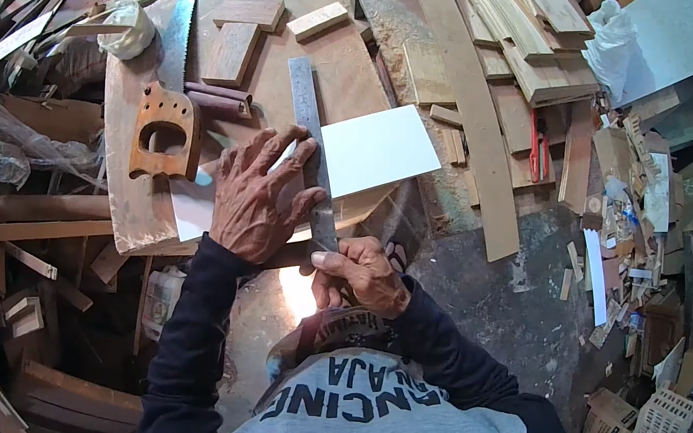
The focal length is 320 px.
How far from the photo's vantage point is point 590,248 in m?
1.266

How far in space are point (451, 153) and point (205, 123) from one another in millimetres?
341

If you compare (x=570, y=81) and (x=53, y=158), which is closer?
(x=570, y=81)

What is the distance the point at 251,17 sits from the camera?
35.0 cm

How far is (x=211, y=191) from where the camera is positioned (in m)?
0.332

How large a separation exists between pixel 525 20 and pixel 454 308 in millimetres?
1195

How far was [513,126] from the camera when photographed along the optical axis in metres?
0.422

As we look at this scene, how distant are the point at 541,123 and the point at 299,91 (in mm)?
369

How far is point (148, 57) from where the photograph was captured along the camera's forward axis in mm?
368

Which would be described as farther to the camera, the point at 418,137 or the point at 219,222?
the point at 418,137

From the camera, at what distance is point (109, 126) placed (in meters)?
0.352

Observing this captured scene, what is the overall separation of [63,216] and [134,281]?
2.461ft

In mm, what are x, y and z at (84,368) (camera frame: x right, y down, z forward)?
(-1368, 839, 1086)

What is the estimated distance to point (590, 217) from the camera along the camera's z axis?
127.1 centimetres

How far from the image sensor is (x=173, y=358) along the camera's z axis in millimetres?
273

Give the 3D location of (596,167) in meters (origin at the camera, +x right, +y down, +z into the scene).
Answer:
(0.501, -0.094, 0.469)

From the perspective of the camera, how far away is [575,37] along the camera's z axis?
0.354 metres

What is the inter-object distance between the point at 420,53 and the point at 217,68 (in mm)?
302

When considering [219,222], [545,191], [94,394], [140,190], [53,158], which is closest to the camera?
[219,222]

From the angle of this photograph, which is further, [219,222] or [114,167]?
[114,167]

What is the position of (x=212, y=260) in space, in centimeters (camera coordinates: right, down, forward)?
(-12.5, 4.2, 27.4)

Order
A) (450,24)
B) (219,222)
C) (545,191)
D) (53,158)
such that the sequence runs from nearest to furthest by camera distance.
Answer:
(219,222)
(450,24)
(545,191)
(53,158)

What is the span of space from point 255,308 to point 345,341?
0.973m
